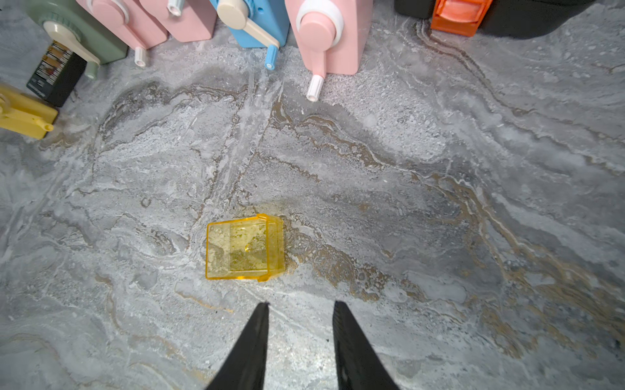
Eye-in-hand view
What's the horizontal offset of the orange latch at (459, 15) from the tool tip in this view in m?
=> Right by 0.119 m.
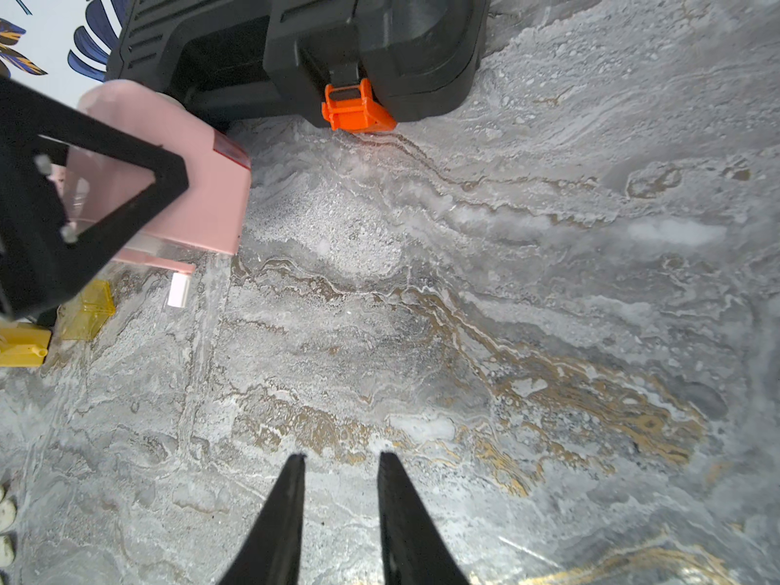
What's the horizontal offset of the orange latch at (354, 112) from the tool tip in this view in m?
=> Right by 0.004 m.
